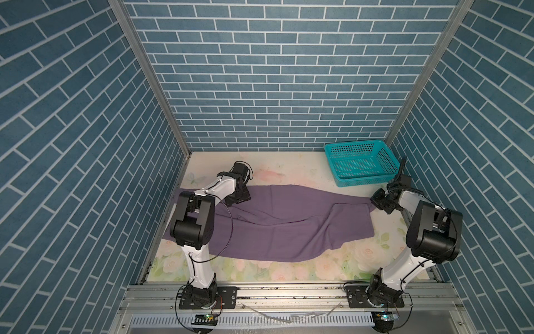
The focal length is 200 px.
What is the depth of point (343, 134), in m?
1.172
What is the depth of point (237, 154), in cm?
126.4
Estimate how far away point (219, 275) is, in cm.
80.6
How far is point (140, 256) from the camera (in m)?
0.846
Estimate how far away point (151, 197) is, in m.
0.919
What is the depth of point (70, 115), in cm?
55.4
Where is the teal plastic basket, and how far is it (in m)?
(350, 163), 1.188 m
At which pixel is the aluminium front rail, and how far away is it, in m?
(435, 297), 0.771 m
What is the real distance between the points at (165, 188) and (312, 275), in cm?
81.8
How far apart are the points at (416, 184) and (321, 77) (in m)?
0.681
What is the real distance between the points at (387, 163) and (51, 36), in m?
1.339
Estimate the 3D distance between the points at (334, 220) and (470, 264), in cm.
47.6
